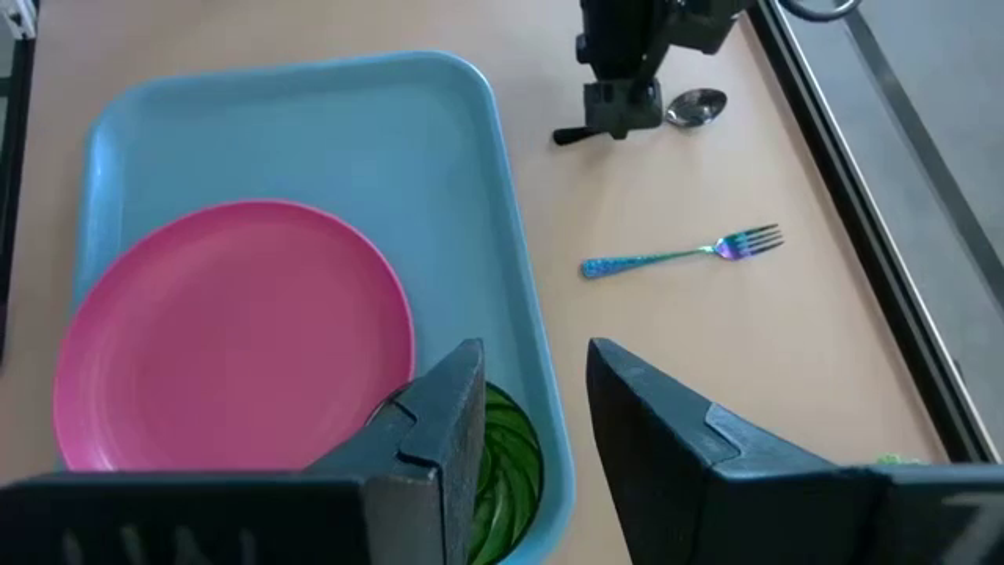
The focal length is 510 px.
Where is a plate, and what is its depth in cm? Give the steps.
Location: (239, 350)
Opposite edges: (68, 335), (413, 335)
Size in pixels = 413 - 68 = 345 px
Real size ≈ 24.5 cm
Distance = focal length * real size / size in pixels = 510 * 24.5 / 345 = 36.2 cm
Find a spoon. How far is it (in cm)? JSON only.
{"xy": [695, 109], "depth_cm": 49.1}
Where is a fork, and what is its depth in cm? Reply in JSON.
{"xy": [744, 244], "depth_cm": 46.2}
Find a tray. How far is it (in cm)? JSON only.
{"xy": [361, 138], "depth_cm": 47.0}
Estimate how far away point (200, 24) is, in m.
0.511
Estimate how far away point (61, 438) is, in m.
0.338
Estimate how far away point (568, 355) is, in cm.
41.8
